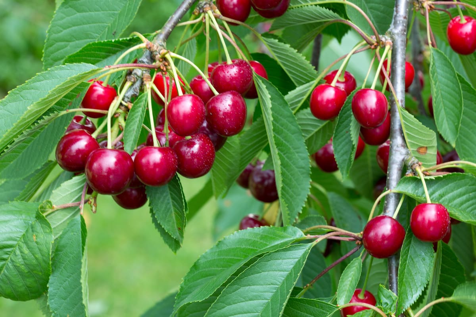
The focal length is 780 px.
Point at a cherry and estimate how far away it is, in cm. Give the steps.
Position in the image: (109, 170)
Opposite edges: (85, 171), (133, 169)
Size in the image = √((133 − 85)² + (171 − 169)²) = 48 px
True size ≈ 2.3 cm
Depth = focal length × true size ÷ size in the image = 780 × 2.3 ÷ 48 = 37.4 cm
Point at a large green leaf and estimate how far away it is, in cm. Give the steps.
Position in the image: (285, 150)
Opposite edges: (264, 79), (294, 220)
Size in the image = √((294 − 264)² + (220 − 79)²) = 144 px
True size ≈ 7.5 cm
Depth = focal length × true size ÷ size in the image = 780 × 7.5 ÷ 144 = 40.6 cm
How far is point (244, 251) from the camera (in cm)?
37.5
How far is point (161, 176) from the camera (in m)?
0.366
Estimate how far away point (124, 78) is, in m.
0.400
